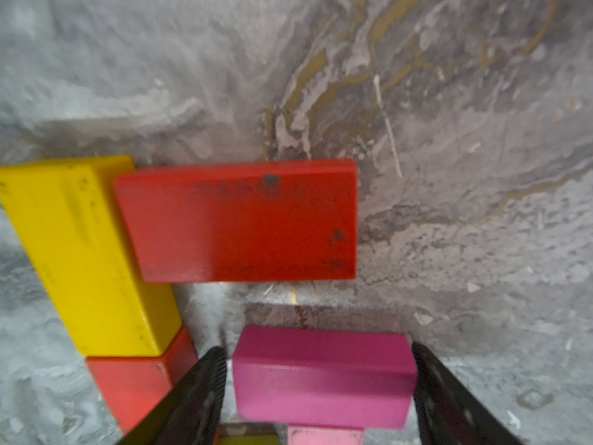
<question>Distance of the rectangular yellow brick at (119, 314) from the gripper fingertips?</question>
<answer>0.069 m</answer>
